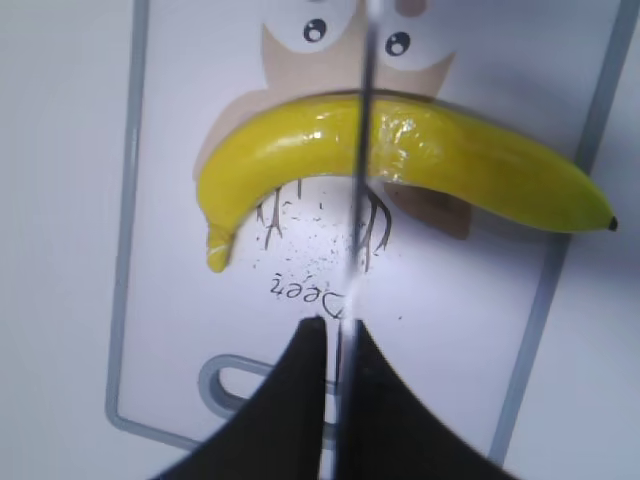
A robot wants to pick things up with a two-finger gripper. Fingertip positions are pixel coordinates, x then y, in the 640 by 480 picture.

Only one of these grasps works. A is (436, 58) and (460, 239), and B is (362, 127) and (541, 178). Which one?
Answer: A

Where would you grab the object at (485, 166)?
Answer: [[363, 67], [383, 200]]

